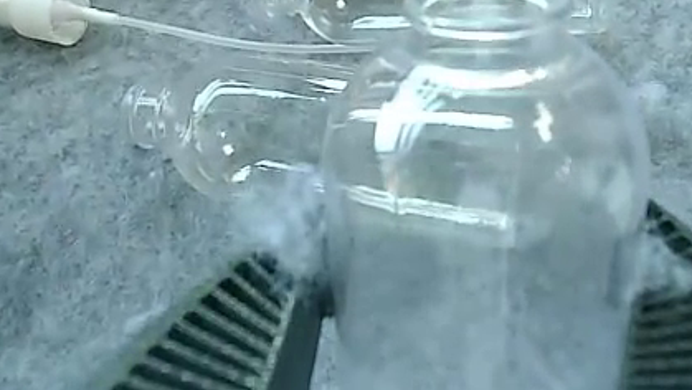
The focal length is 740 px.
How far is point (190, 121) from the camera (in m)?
0.23
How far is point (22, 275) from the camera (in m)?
0.21
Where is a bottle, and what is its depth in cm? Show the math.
Location: (243, 121)
Endpoints: (142, 147), (327, 100)
Apparent span = √((327 − 142)² + (147 − 100)²) = 191 px
Actual span ≈ 5.9 cm
Depth = focal length × actual span / apparent span = 740 × 5.9 / 191 = 22.9 cm
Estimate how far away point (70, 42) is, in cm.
25.7
